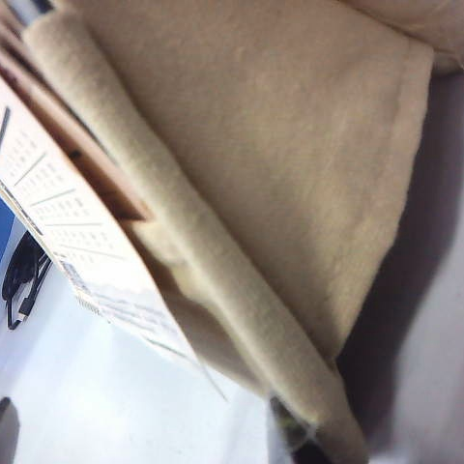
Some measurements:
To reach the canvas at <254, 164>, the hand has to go right.
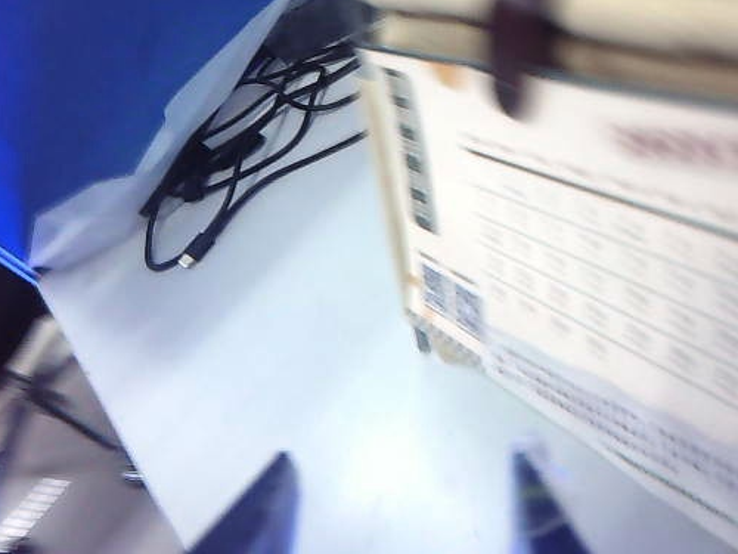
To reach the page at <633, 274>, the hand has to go right.
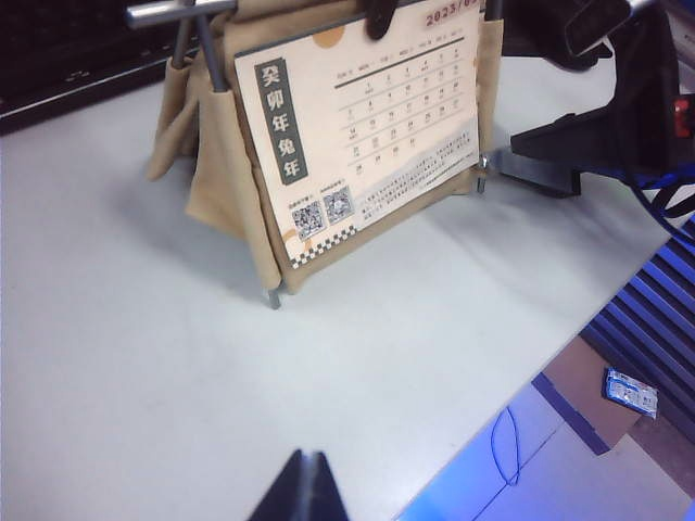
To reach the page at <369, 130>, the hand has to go right.
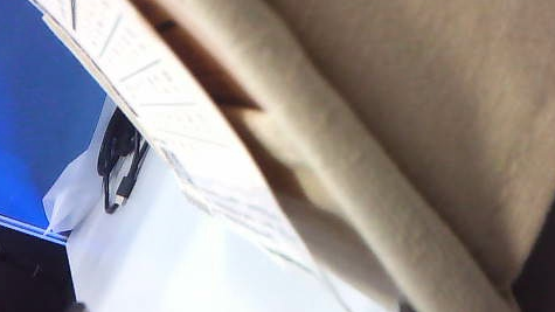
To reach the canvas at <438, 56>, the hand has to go right.
